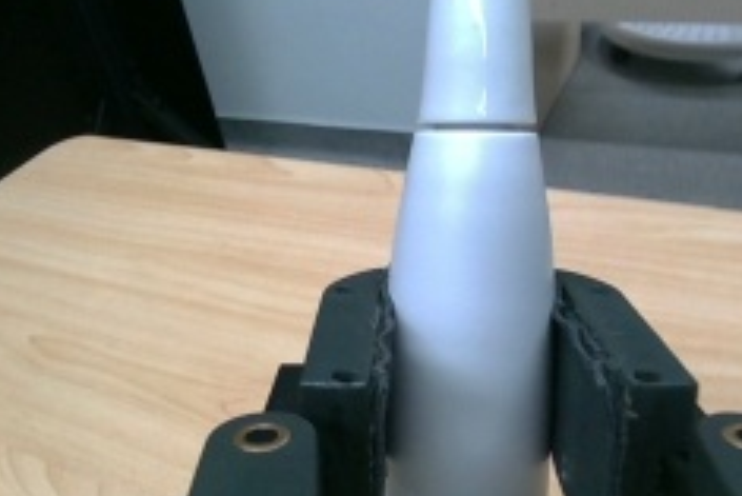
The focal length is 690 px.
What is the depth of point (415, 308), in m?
0.093
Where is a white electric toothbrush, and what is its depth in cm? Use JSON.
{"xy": [468, 273], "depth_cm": 9.1}
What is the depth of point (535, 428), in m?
0.095
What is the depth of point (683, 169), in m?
1.391
